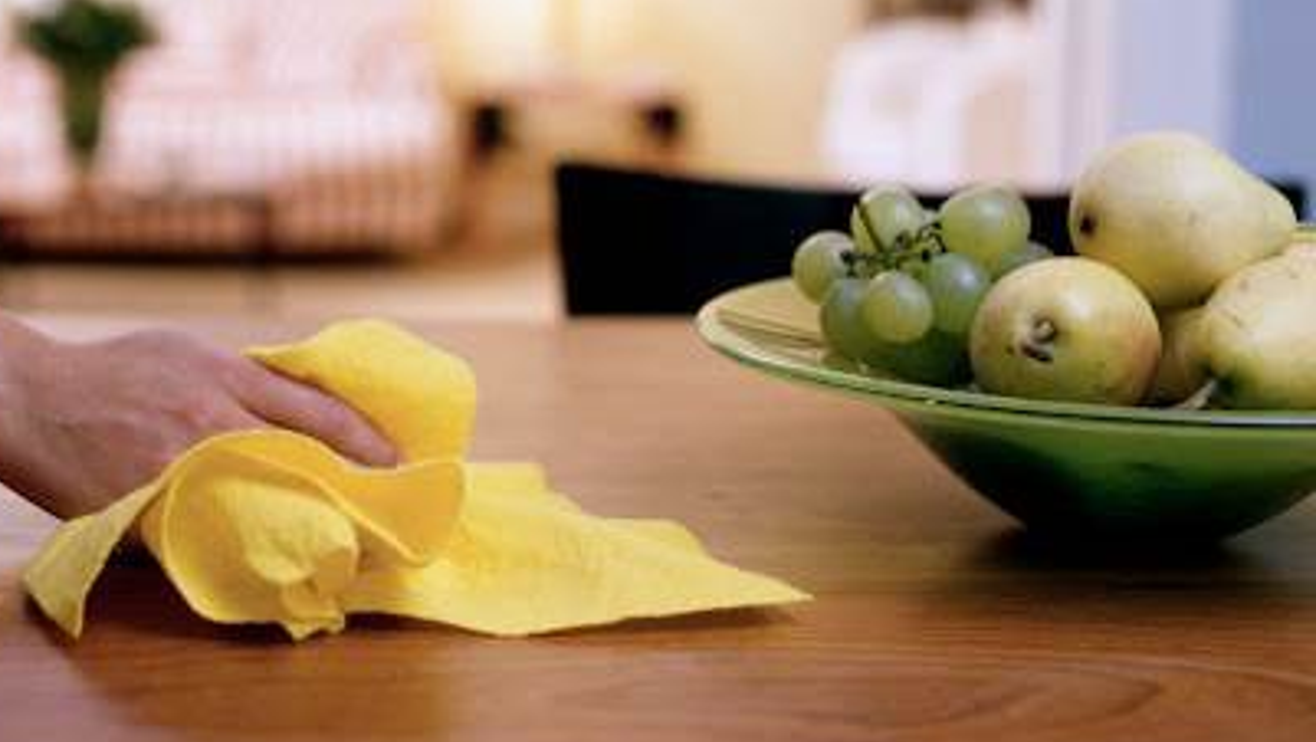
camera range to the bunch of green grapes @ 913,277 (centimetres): 157
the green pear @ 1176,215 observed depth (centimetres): 156
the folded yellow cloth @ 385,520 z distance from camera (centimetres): 152
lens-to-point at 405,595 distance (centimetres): 152
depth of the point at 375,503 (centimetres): 153
